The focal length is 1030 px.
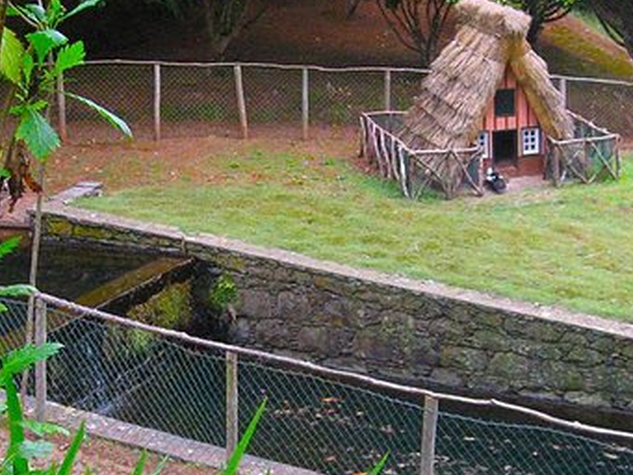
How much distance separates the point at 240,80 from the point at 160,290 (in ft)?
21.0

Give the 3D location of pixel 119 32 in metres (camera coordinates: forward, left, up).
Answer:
(21.83, 4.14, 4.32)

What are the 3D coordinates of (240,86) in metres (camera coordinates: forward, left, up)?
(16.48, 1.21, 2.41)

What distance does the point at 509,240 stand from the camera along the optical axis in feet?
39.0

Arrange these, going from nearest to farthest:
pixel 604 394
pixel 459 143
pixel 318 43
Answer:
pixel 604 394
pixel 459 143
pixel 318 43

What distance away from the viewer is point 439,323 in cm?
1024

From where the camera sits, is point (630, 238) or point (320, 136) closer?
point (630, 238)

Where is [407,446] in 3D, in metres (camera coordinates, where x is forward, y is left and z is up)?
(8.65, -0.76, -1.73)

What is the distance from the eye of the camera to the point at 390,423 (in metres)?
8.92

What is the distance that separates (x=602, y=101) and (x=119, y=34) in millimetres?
10090

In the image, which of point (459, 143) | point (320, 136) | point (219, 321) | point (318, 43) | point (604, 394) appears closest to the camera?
point (604, 394)

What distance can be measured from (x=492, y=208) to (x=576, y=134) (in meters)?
3.20

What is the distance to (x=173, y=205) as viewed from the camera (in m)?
13.1

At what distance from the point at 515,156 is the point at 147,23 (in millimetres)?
10304

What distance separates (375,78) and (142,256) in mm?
7784

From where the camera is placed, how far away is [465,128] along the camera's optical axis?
45.0 ft

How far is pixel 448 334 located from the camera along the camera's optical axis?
10.2 meters

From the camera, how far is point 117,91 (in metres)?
17.2

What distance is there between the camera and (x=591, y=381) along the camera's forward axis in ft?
31.5

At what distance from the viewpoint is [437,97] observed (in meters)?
14.3

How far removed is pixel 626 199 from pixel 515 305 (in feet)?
15.4

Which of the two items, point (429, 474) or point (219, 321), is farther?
point (219, 321)

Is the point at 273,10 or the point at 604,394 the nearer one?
the point at 604,394
